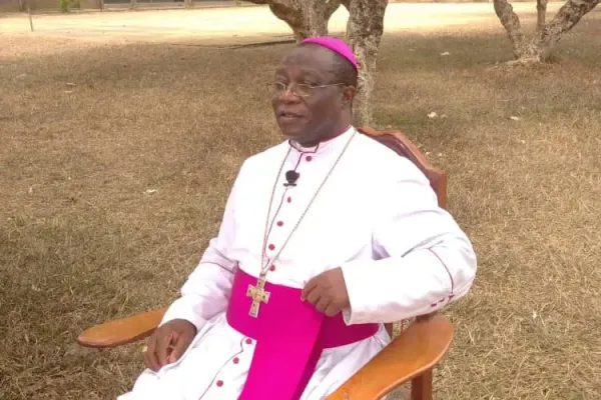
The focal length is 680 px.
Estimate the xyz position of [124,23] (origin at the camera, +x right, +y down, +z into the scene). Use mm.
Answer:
(-5610, -5642, 21781)

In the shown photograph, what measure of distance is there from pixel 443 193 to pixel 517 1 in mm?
33416

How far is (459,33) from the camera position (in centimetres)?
1614

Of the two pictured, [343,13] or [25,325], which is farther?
[343,13]

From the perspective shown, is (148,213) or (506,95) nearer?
(148,213)

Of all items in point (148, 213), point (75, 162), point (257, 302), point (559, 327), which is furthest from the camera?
point (75, 162)

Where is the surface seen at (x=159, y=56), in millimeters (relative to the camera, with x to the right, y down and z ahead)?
(-2598, -2654, 12602)

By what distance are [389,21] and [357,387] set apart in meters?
20.8

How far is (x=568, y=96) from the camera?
8188 mm

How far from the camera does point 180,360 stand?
6.19 feet

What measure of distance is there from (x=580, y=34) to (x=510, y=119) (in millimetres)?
9337

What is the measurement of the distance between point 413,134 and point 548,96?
8.06 ft

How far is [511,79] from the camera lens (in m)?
9.58

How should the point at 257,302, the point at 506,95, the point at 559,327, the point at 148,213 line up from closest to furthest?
the point at 257,302, the point at 559,327, the point at 148,213, the point at 506,95

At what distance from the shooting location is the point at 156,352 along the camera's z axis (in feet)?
6.25

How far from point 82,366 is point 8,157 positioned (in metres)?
3.68

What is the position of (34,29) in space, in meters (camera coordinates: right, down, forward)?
(-7.46, -4.79, 19.16)

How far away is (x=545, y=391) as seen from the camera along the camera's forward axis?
295cm

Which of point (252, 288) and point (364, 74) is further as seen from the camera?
point (364, 74)

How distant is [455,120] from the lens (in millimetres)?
7266

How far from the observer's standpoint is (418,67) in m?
11.0

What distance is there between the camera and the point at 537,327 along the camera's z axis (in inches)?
133

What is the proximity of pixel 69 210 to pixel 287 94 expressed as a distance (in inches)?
138
